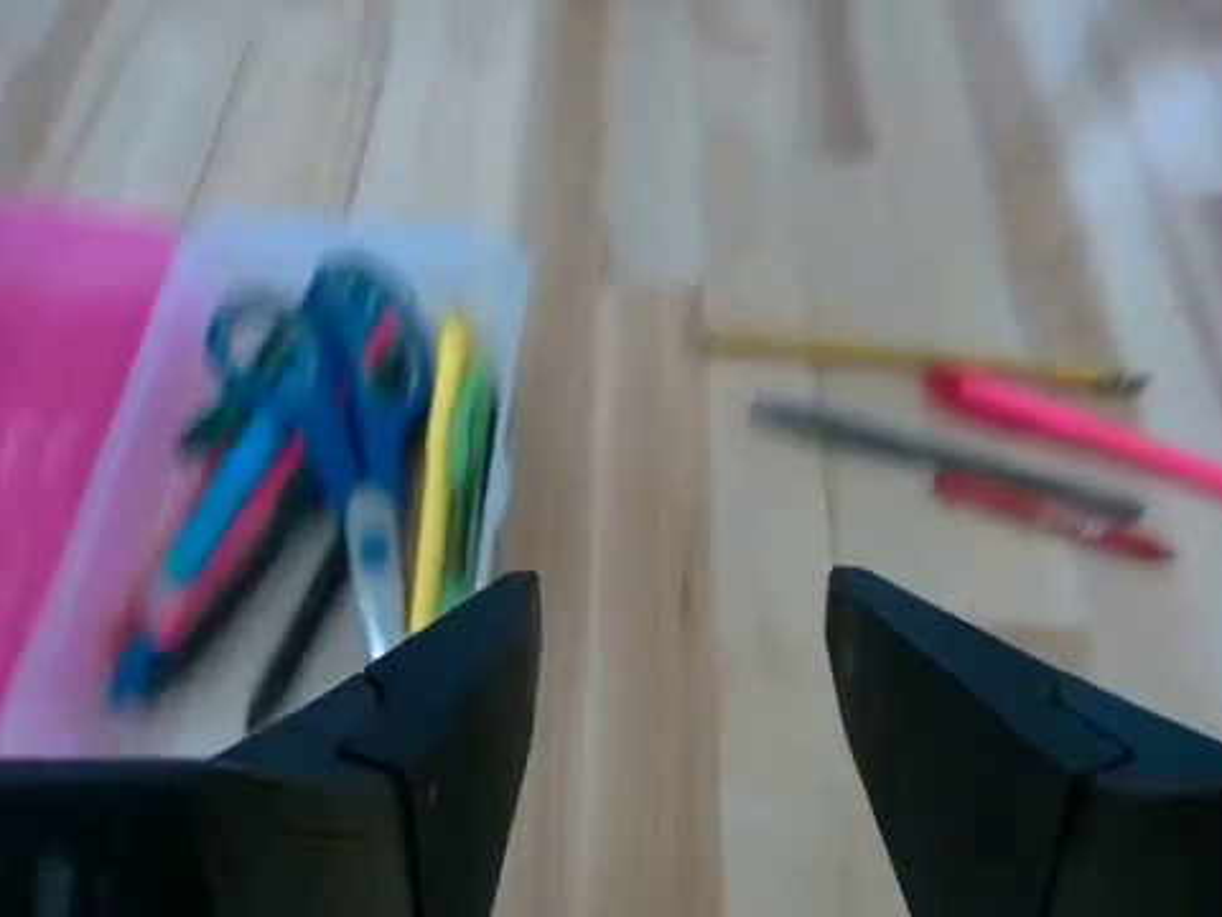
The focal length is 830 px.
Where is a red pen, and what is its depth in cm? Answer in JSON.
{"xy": [991, 495], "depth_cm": 31.3}
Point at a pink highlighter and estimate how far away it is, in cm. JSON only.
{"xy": [973, 393], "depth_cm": 32.3}
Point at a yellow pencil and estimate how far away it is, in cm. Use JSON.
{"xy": [724, 342], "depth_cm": 34.3}
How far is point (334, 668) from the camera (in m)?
0.274
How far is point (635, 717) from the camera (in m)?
0.273
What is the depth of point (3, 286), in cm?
33.9
